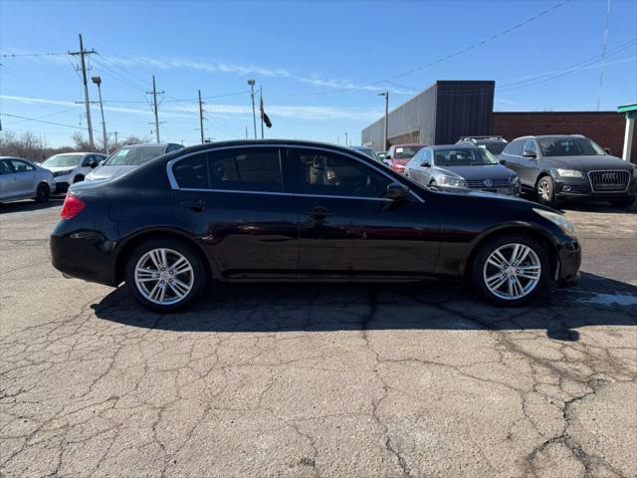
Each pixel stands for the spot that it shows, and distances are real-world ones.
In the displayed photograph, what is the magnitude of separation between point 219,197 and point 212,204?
0.30 feet

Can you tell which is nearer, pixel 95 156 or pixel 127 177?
pixel 127 177

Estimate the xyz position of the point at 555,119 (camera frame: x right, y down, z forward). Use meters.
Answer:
(16.62, -8.33, 31.06)

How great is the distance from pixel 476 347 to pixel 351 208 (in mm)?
1611

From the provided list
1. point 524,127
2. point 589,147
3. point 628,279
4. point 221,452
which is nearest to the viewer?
point 221,452

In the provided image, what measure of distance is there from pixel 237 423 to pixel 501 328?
8.07 ft

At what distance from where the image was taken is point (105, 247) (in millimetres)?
4141

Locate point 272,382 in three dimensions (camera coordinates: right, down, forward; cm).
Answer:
(-31, 97, 300)

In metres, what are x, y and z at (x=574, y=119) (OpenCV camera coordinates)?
(17.90, -8.31, 31.00)

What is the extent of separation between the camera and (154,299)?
422 centimetres

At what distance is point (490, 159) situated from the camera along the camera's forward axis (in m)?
10.8

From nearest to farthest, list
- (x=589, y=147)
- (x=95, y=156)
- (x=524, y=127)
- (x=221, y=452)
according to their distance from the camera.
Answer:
1. (x=221, y=452)
2. (x=589, y=147)
3. (x=95, y=156)
4. (x=524, y=127)

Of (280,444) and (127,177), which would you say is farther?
(127,177)

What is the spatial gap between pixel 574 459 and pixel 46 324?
13.8 feet

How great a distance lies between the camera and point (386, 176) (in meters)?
4.26

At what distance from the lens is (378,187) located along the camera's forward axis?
425 cm

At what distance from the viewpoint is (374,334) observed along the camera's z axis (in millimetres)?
3748

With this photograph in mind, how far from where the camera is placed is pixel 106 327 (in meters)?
3.97

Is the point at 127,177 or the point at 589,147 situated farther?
the point at 589,147

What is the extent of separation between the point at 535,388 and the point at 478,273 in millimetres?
1538

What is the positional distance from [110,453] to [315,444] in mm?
1074

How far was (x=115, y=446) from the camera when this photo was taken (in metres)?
2.39

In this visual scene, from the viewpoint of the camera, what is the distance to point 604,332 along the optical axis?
378 cm
